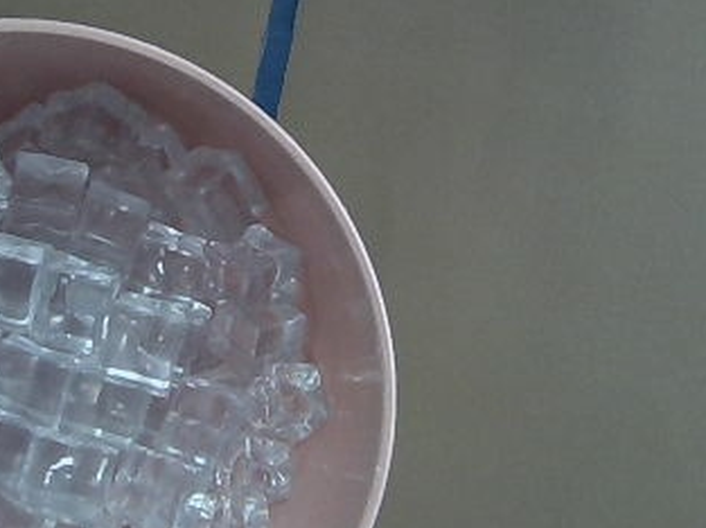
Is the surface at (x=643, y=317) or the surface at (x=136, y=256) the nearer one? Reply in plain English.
The surface at (x=136, y=256) sits closer.

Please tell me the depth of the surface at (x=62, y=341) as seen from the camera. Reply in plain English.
Close to 30.8 cm.

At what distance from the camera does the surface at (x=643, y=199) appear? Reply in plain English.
I'd say 38.4 cm.

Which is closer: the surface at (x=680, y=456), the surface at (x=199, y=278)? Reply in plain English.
The surface at (x=199, y=278) is closest.

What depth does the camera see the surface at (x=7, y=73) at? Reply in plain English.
About 29.6 cm from the camera.

